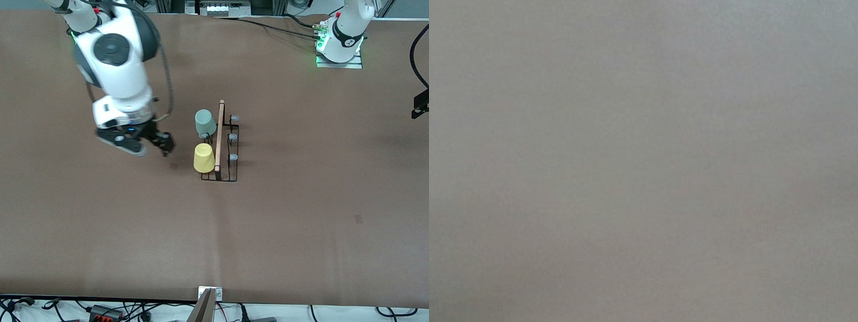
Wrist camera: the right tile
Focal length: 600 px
What's the depth to pixel (581, 92)? In cm, please. 55.9 centimeters
Work out how far pixel (584, 75) is from the camera's viewpoint. In cm, please. 55.7 centimeters
How far is pixel (455, 83) from me, looking through this camera? In cm, please. 54.5 centimeters
What's the range from the camera to pixel (550, 286)? In cm, please. 58.2 centimeters
how far between pixel (584, 75) and pixel (822, 250)
In cm, please. 29.1 centimeters
depth from camera for pixel (506, 175)
In cm, please. 56.2 centimeters
Need depth of pixel (796, 116) from the camera. In cm, please. 58.5 centimeters
